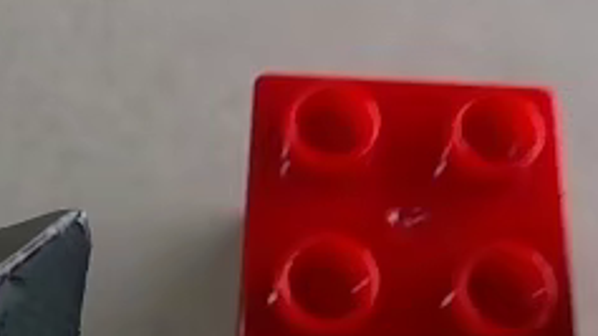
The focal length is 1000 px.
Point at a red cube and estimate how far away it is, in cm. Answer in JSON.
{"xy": [407, 256], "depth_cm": 9.4}
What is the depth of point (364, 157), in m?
0.098
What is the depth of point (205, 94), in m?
0.133
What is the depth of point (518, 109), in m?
0.100
